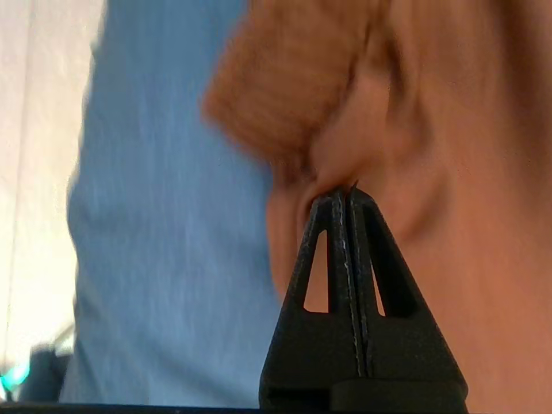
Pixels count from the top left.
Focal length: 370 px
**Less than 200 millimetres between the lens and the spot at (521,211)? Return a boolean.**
True

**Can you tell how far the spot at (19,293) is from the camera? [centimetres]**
83.7 centimetres.

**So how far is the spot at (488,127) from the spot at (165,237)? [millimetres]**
135 millimetres.

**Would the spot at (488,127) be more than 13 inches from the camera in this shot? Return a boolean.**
False

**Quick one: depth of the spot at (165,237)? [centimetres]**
16.4 centimetres.

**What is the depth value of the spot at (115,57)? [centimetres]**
16.4 centimetres.

